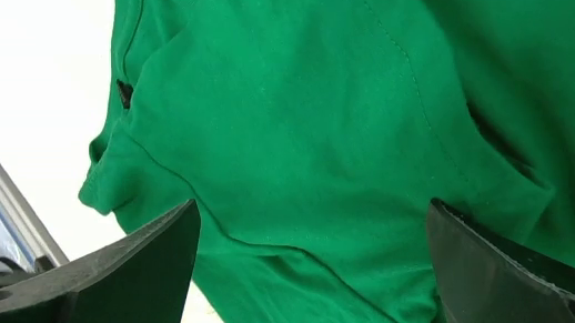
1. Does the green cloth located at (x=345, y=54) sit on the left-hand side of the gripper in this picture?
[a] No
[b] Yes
[a] No
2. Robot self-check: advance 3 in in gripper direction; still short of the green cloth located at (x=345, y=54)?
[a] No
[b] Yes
[a] No
